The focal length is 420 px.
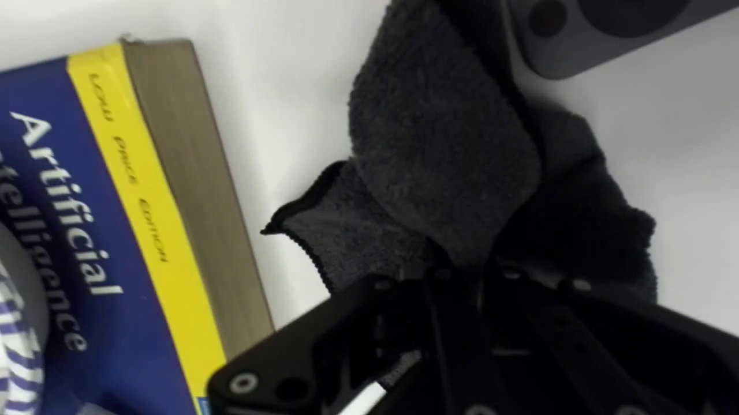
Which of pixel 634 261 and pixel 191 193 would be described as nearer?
pixel 634 261

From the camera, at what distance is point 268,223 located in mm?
201

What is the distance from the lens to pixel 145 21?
18.9 centimetres

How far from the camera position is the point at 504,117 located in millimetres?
132

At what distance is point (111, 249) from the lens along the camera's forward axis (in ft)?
0.586

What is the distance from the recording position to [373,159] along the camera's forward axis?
0.135 metres

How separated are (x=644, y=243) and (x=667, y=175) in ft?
0.119

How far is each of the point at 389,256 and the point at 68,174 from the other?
133 mm

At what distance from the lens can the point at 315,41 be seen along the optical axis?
0.580 ft

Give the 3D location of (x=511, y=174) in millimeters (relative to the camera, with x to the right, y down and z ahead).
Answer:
(44, -11, 135)

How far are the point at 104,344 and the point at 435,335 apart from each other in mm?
176

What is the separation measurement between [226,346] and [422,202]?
114mm

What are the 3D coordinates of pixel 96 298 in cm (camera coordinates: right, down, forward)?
(-12.3, 4.0, 18.9)

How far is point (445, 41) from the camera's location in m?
0.127

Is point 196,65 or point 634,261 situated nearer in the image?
point 634,261

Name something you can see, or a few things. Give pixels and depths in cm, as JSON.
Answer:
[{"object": "thick textbook", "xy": [145, 213], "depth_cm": 16.9}, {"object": "grey towel", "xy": [444, 132], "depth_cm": 13.2}, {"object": "remote control", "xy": [577, 54], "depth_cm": 15.9}]

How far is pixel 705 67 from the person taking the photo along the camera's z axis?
154 millimetres

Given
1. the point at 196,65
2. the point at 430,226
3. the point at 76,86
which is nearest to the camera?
the point at 430,226
